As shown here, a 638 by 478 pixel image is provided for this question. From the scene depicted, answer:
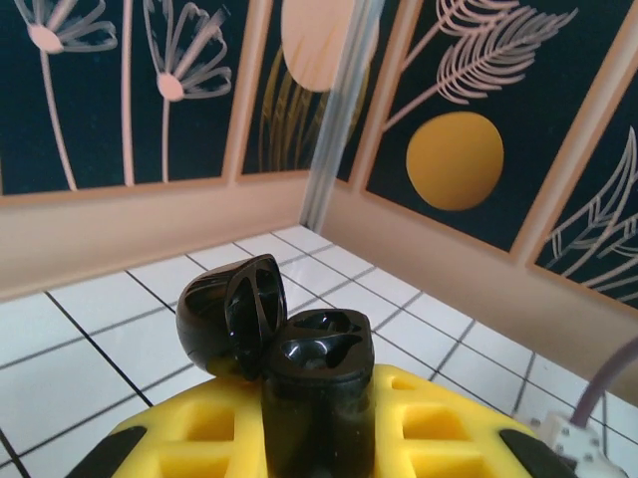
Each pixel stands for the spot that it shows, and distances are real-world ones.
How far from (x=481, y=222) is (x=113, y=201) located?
0.601 metres

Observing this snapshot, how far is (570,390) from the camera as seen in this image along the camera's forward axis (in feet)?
1.820

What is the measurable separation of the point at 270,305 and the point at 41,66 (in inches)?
17.89

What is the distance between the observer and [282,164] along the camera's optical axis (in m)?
0.777

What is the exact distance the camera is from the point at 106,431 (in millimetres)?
332

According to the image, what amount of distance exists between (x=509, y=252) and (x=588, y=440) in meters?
0.547

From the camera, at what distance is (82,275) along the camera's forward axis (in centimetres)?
52.7

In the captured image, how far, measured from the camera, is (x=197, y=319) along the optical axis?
0.237 feet

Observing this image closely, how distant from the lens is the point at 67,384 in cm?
36.3

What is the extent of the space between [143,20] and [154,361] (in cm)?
39.0

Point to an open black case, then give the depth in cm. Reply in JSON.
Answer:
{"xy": [314, 359], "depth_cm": 8.0}

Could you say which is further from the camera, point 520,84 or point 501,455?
point 520,84

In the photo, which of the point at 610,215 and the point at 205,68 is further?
the point at 610,215

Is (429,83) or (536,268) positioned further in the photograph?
(429,83)

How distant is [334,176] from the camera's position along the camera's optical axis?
87.0 cm

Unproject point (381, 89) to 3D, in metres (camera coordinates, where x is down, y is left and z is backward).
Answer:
(-0.300, -0.127, -0.775)

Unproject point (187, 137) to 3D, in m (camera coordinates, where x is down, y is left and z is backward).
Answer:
(-0.152, 0.189, -0.576)

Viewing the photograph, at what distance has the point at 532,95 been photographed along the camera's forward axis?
62.8 centimetres
